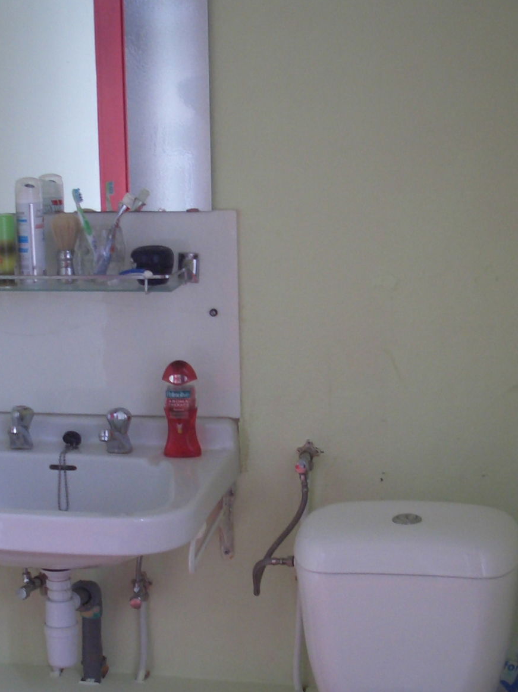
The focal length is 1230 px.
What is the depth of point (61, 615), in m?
2.462
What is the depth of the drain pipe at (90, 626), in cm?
265.2
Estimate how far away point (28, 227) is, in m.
2.422
